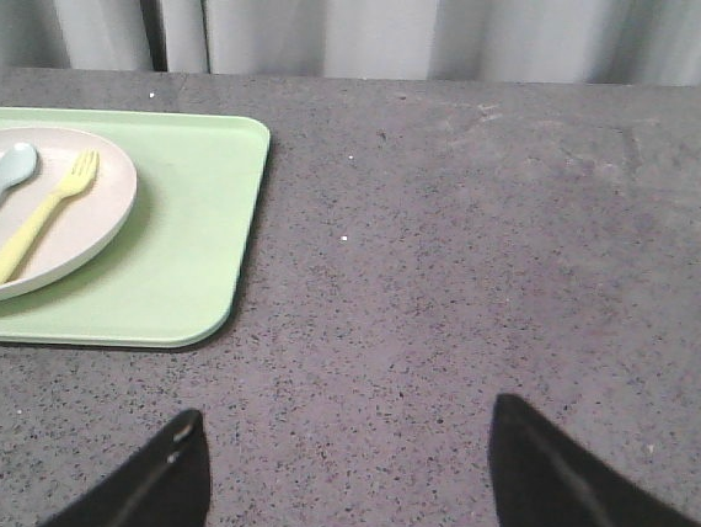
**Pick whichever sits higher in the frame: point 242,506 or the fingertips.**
The fingertips.

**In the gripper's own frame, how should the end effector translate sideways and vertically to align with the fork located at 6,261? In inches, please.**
Left by 9.3 inches; down by 2.5 inches.

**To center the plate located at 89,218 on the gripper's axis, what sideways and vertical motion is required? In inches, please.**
Left by 7.8 inches; down by 1.8 inches.

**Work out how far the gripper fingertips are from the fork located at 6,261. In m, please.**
0.385 metres.

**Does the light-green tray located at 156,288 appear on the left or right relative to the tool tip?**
Left.

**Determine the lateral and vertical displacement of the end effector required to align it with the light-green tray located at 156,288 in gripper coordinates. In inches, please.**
Left by 5.1 inches; down by 3.0 inches.

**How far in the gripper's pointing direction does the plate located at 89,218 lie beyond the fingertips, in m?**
0.351 metres.

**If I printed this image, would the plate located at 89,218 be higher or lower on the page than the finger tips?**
Higher.

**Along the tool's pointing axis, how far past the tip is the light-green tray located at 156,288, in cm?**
28.2 centimetres.

